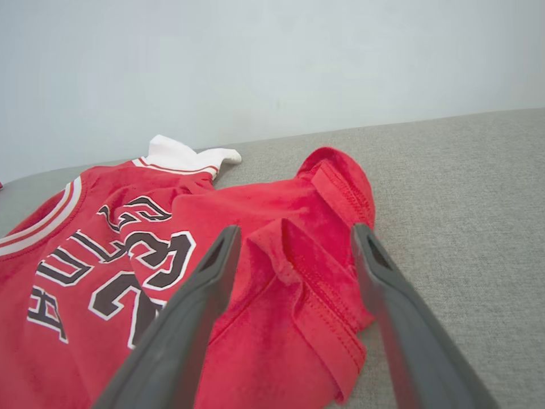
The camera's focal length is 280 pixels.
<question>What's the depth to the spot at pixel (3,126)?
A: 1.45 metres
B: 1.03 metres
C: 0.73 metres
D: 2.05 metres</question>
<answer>C: 0.73 metres</answer>
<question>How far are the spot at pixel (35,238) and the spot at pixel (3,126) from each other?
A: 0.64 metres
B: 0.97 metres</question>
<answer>A: 0.64 metres</answer>
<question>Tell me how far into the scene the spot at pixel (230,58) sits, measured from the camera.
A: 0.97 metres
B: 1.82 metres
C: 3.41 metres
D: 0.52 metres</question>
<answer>D: 0.52 metres</answer>
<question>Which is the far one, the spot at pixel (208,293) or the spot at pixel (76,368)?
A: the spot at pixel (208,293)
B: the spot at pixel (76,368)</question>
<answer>B: the spot at pixel (76,368)</answer>
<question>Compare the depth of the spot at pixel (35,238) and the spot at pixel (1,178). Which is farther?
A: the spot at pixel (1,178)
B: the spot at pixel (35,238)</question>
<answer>A: the spot at pixel (1,178)</answer>
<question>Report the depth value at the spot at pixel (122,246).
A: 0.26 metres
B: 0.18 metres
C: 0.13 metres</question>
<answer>A: 0.26 metres</answer>
